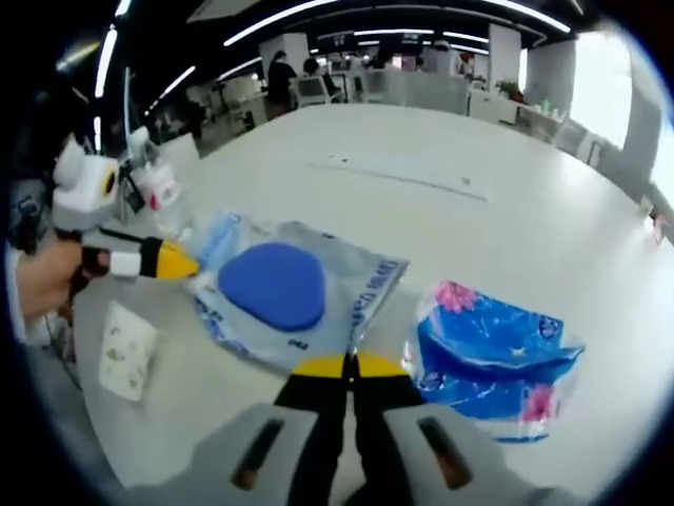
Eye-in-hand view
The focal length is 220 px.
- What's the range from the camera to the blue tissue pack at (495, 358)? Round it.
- It's about 10 centimetres away.
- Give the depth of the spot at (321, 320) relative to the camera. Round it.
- Depth: 16 centimetres.
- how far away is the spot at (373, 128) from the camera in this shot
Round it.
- It's 48 centimetres away.
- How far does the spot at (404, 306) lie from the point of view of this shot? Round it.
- Maybe 17 centimetres.
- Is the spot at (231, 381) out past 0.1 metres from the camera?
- Yep.
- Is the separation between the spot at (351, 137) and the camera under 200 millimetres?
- Nope.
